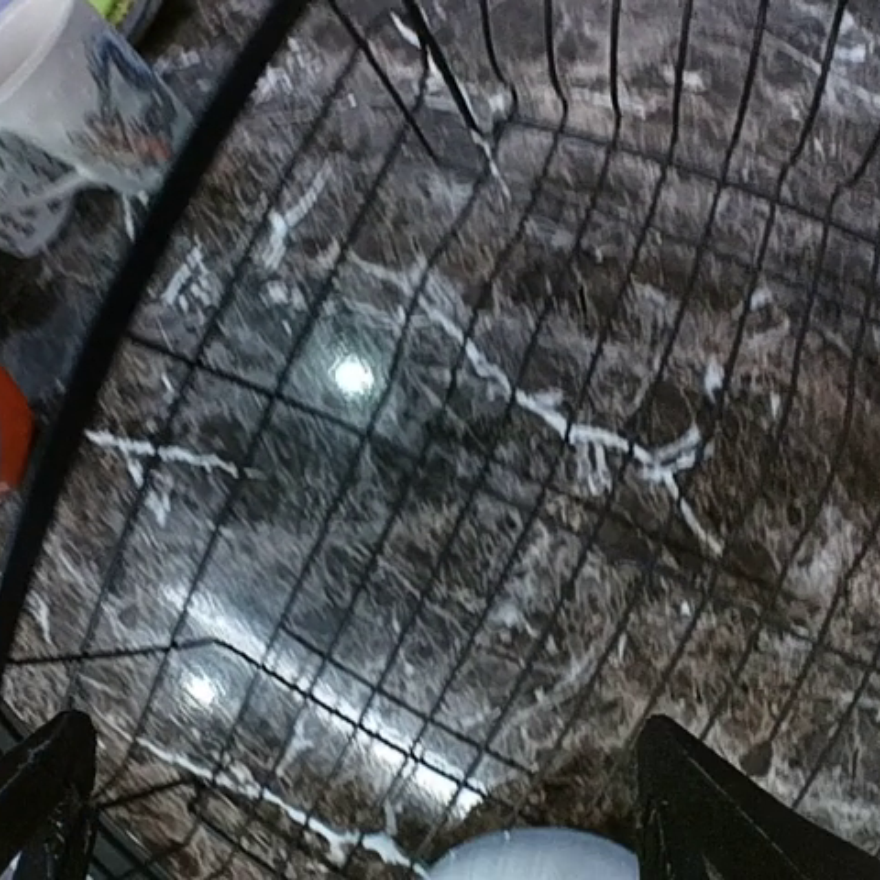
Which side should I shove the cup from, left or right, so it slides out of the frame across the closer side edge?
right
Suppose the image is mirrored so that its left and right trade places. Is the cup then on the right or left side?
right
